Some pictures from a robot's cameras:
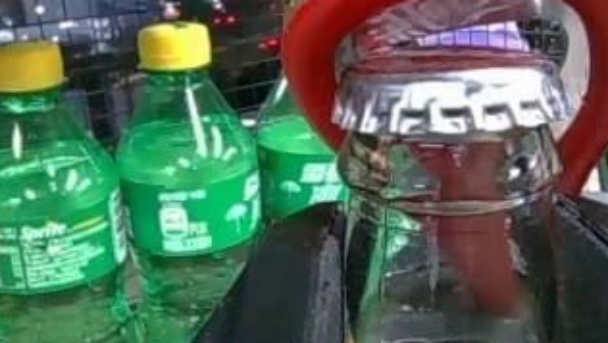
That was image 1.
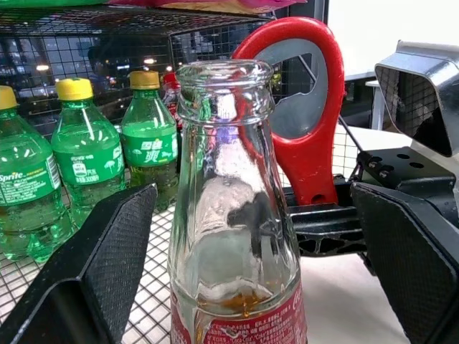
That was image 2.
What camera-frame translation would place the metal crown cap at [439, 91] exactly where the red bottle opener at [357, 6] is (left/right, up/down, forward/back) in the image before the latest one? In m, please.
Left 0.010 meters, up 0.011 meters, forward 0.003 meters
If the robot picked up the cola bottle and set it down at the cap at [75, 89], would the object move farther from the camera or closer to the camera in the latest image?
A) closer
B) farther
B)
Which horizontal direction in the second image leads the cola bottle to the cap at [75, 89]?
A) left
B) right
A)
